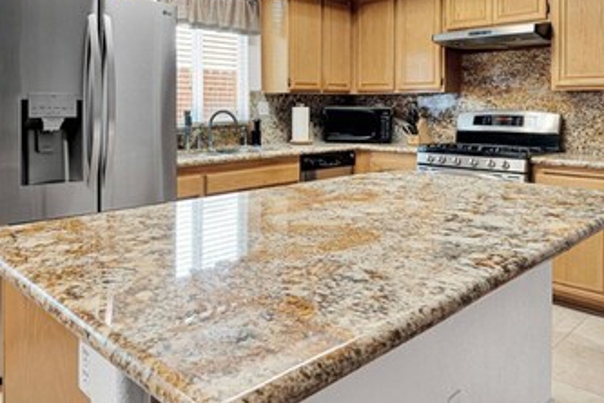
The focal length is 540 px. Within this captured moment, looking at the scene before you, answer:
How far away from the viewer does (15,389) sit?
126cm

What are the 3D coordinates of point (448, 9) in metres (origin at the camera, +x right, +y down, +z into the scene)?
(1.13, -1.50, 4.12)

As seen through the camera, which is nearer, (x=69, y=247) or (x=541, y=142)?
(x=69, y=247)

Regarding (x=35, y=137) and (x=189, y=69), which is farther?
(x=189, y=69)

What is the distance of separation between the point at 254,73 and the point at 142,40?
6.16ft

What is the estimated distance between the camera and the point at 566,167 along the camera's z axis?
3.42 metres

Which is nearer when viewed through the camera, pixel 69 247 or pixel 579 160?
pixel 69 247

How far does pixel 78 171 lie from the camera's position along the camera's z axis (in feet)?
8.38

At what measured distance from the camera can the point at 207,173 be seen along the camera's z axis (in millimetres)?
3403

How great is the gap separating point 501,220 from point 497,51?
323 centimetres

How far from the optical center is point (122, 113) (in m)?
2.61

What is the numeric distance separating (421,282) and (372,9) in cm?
411

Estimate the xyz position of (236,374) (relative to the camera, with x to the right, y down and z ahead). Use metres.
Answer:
(-0.07, 0.18, 0.60)

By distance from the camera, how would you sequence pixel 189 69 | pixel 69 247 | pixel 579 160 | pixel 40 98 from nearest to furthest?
pixel 69 247, pixel 40 98, pixel 579 160, pixel 189 69

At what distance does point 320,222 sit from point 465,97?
342cm

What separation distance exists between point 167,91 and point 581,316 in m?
2.79

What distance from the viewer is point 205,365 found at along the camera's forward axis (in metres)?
0.62

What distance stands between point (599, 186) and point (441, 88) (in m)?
1.38

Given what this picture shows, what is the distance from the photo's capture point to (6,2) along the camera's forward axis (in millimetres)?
2171

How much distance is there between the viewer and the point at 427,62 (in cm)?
428

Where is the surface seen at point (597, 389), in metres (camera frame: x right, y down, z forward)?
(1.30, 0.81, 2.62)

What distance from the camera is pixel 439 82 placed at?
423cm

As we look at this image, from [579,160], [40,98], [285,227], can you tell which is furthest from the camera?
[579,160]
